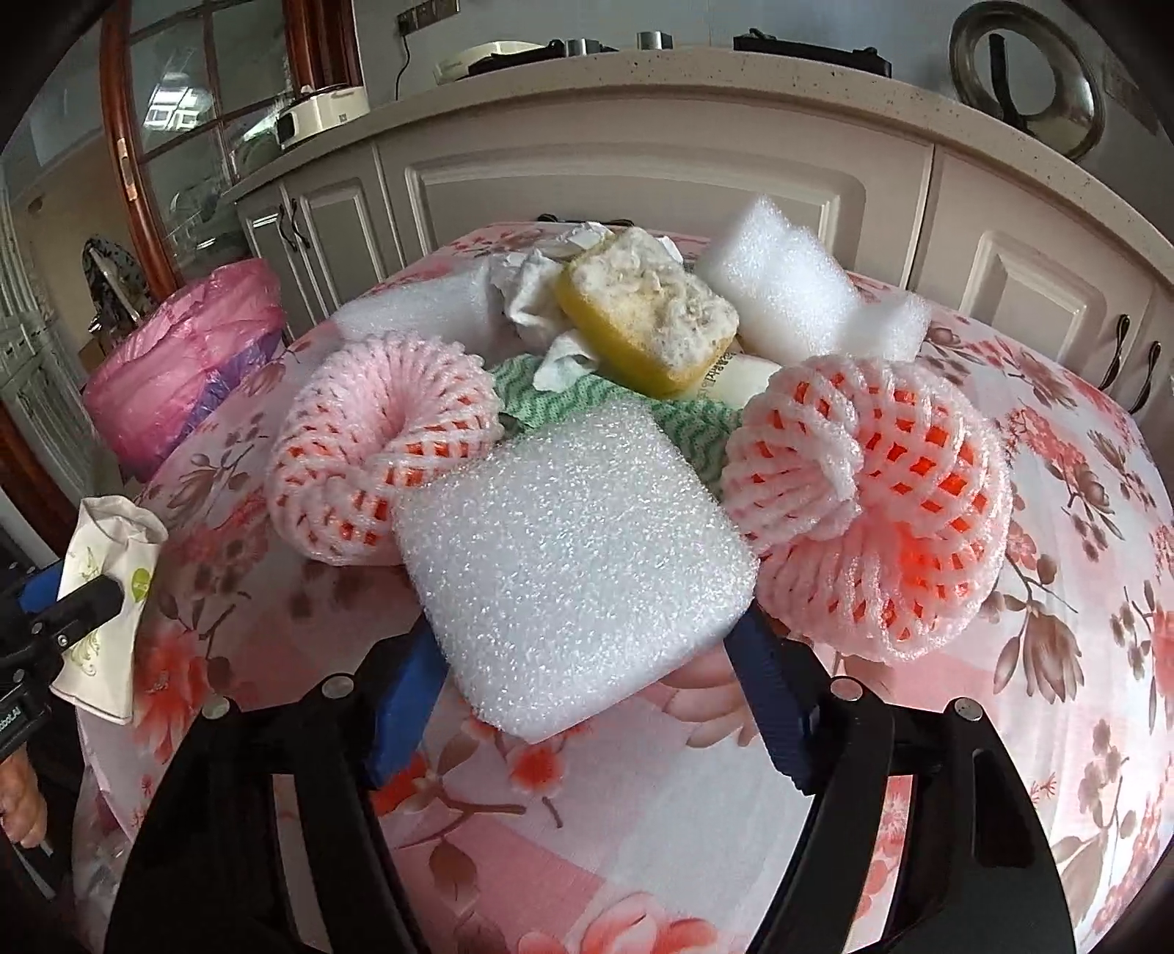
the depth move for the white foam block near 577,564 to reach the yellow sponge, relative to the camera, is farther
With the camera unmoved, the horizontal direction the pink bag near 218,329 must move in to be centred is right.
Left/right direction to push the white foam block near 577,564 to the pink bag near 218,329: left.
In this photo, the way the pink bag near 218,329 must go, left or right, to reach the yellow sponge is right.
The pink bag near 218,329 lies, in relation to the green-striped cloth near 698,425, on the left side of it in the image.
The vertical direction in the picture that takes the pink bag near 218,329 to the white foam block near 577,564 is down.
